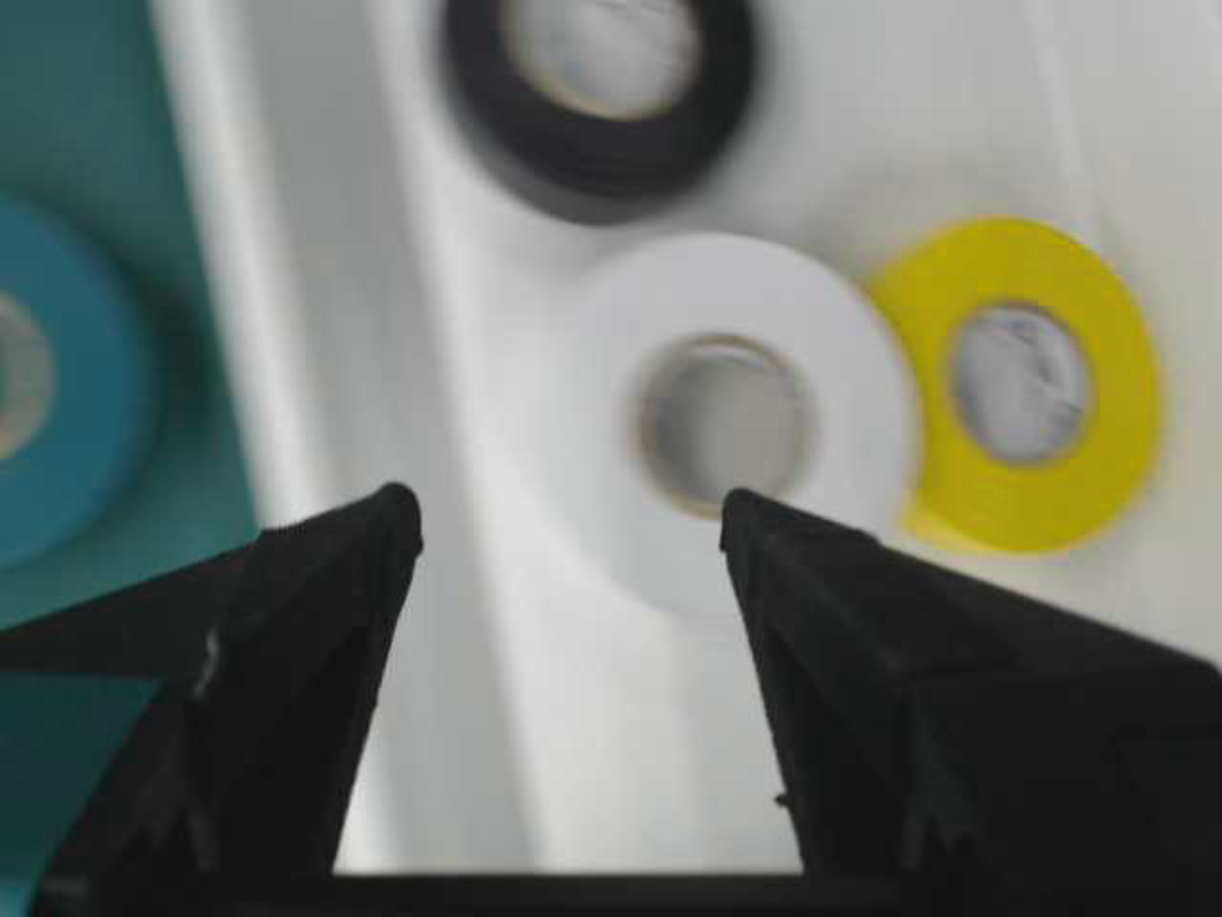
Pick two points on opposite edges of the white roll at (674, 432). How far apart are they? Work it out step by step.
Physical span ≈ 7.3 cm
Edges: (549, 492), (889, 332)
Span in the image = √((889 − 549)² + (492 − 332)²) = 376 px
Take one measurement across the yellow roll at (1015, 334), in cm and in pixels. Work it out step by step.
Physical span ≈ 7.2 cm
Edges: (997, 218), (1049, 548)
Span in the image = √((1049 − 997)² + (548 − 218)²) = 334 px
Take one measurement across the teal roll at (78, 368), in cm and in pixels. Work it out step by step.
Physical span ≈ 5.5 cm
Edges: (78, 235), (78, 532)
Span in the image = 532 − 235 = 297 px
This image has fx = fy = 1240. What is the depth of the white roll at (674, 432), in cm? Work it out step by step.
Depth = focal length × physical span ÷ span in the image = 1240 × 7.3 ÷ 376 = 24.1 cm
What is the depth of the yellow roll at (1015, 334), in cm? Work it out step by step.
Depth = focal length × physical span ÷ span in the image = 1240 × 7.2 ÷ 334 = 26.7 cm
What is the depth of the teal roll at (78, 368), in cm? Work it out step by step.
Depth = focal length × physical span ÷ span in the image = 1240 × 5.5 ÷ 297 = 23.0 cm
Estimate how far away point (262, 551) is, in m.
0.120
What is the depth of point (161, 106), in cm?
24.9
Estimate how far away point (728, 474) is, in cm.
25.7
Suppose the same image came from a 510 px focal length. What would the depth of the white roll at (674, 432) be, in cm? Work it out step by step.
Depth = focal length × physical span ÷ span in the image = 510 × 7.3 ÷ 376 = 9.9 cm
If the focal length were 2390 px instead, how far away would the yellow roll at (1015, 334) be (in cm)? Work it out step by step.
Depth = focal length × physical span ÷ span in the image = 2390 × 7.2 ÷ 334 = 51.5 cm
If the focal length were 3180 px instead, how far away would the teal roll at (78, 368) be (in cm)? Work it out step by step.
Depth = focal length × physical span ÷ span in the image = 3180 × 5.5 ÷ 297 = 58.9 cm
